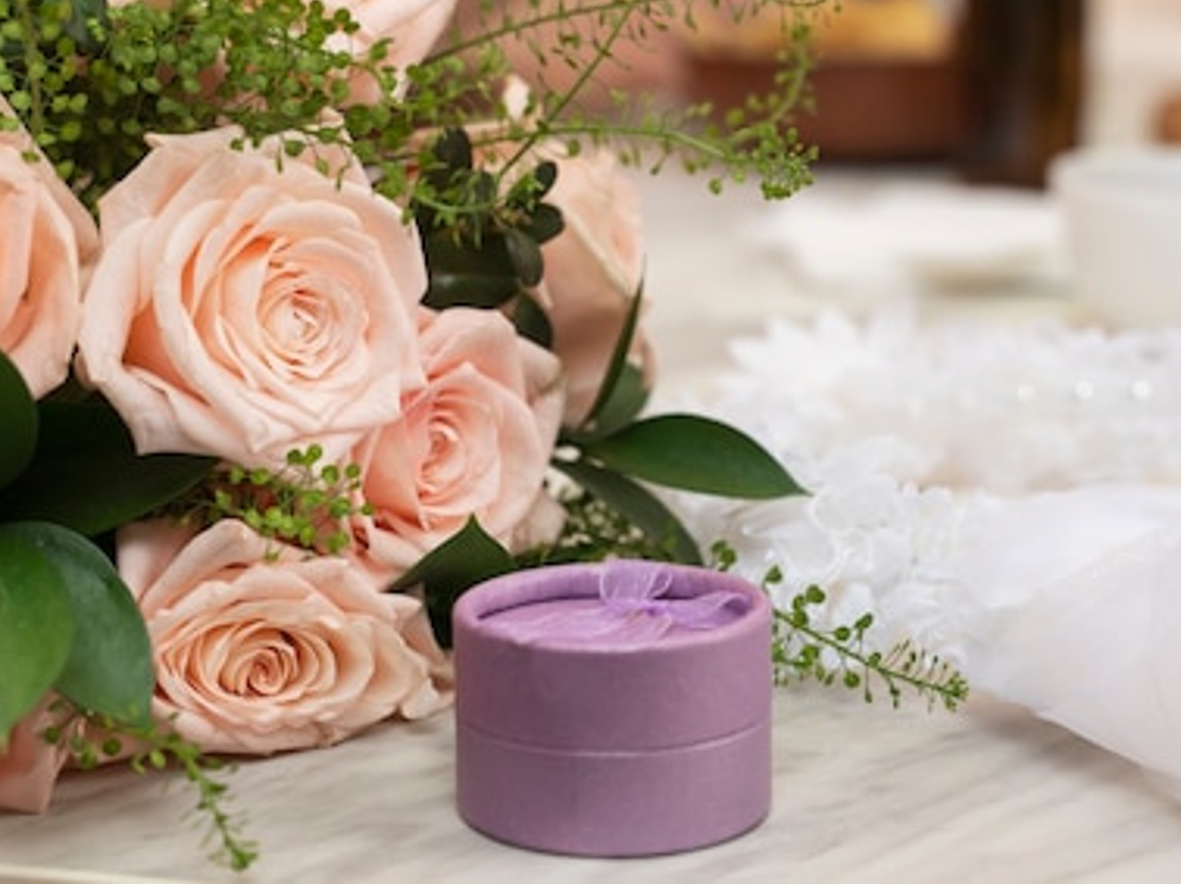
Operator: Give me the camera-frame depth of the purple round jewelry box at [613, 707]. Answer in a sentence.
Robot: I'd say 719mm.
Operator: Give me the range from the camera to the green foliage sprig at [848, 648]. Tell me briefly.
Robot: Depth: 813mm.
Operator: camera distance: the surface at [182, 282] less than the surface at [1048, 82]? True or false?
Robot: true
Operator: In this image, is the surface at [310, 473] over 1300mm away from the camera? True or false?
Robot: false
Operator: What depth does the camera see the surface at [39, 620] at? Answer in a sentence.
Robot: It's roughly 707mm from the lens.
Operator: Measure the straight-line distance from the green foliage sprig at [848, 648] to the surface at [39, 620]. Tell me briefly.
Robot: Straight line: 191mm.
